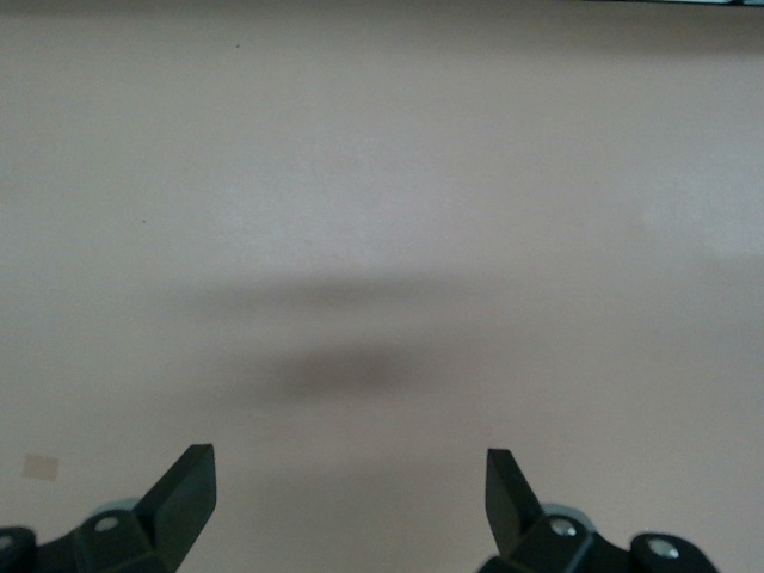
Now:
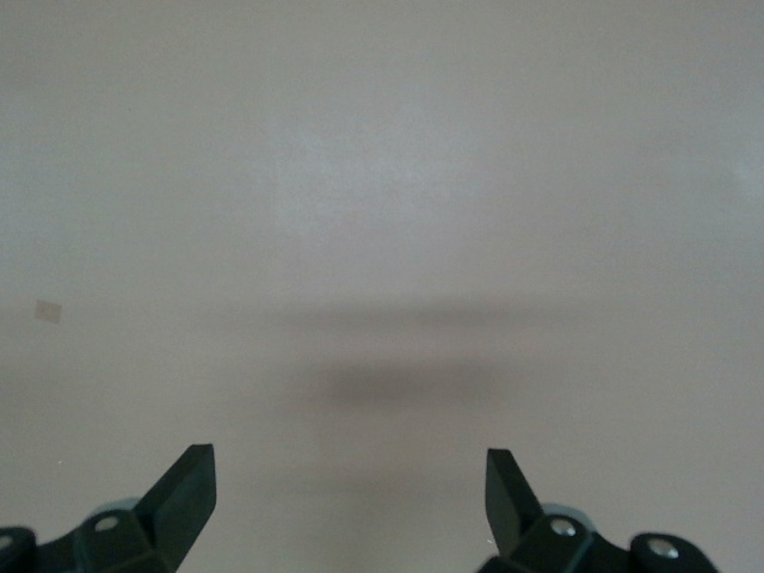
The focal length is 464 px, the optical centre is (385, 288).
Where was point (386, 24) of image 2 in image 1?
[445, 123]
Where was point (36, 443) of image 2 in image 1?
out of view
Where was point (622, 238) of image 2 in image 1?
[690, 341]
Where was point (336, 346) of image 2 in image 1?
[396, 480]
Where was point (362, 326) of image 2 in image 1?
[425, 455]
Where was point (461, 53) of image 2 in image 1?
[526, 154]
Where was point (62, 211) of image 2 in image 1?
[60, 345]
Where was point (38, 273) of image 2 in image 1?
[28, 422]
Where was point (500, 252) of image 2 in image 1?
[570, 364]
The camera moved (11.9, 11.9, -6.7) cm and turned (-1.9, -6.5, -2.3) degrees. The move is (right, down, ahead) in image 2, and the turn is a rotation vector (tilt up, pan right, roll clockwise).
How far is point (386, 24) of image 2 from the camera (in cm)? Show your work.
Match in image 1: (445, 123)
Lens distortion: small
With the camera's turn undone = (445, 123) rotated by (1.9, 6.5, 2.3) degrees = (508, 105)
Parallax in x = 508 - 386 = 122 px
Pixels from centre = 508 - 385 = 123 px
Depth = (focal length * move right - pixels from centre * move ahead) / parallax = (464 * 11.9 - 123 * (-6.7)) / 122 = (5521.6 - (-824.1)) / 122 = 6345.7 / 122 = 52.0 cm
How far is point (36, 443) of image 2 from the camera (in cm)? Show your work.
Match in image 1: out of view, so can't triangulate
Depth by eye ~ 57.5 cm
